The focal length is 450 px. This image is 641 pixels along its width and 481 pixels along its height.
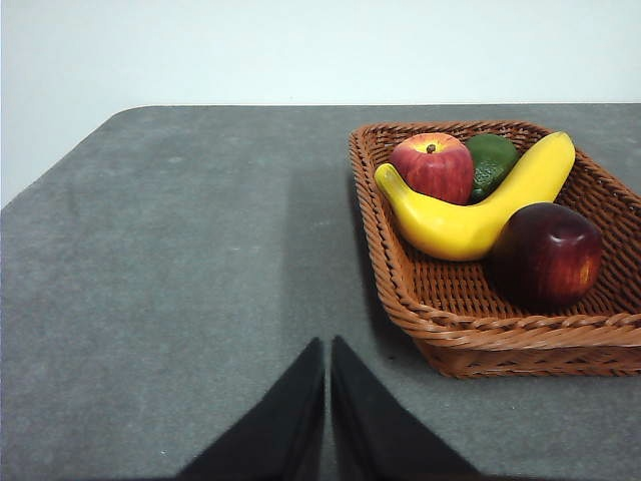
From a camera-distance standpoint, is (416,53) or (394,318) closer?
(394,318)

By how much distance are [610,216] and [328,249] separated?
8.16 inches

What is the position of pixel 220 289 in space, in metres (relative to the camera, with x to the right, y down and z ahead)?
(-0.076, 0.034, 0.323)

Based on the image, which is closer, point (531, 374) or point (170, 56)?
point (531, 374)

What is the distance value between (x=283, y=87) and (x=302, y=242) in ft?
1.251

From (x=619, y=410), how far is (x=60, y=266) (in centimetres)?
37.7

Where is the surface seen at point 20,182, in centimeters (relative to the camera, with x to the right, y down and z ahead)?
(-49.9, -9.5, 74.2)

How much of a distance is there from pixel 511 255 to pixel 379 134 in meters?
0.202

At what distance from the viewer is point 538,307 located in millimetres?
284

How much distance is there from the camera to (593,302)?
30.1 centimetres

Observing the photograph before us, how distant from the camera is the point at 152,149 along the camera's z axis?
1.776ft

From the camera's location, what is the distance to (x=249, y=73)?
66.4cm

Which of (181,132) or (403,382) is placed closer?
(403,382)

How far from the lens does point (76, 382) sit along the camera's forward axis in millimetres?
254

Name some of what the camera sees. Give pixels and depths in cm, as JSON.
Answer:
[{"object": "woven wicker basket", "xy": [470, 325], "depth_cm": 21.0}]

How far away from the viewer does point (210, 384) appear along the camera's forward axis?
0.254 metres

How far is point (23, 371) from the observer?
26.0 cm

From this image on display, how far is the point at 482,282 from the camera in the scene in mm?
318
